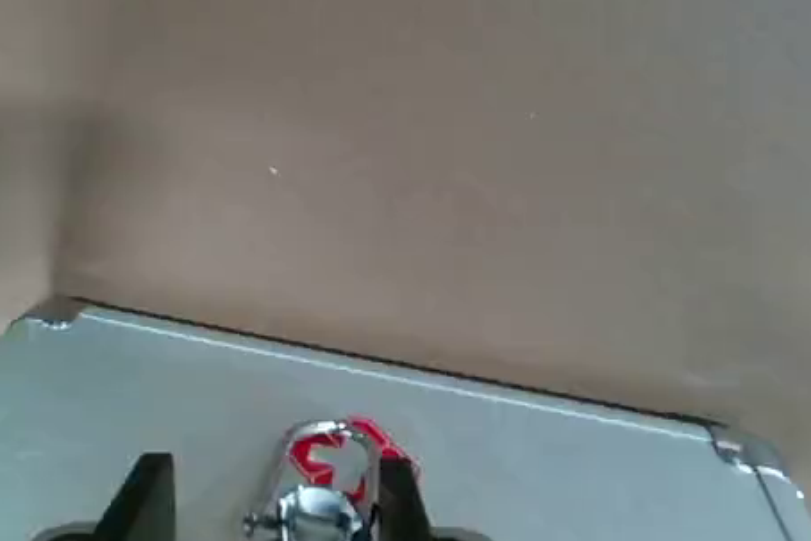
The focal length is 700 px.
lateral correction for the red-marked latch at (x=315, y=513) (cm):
right 0.9
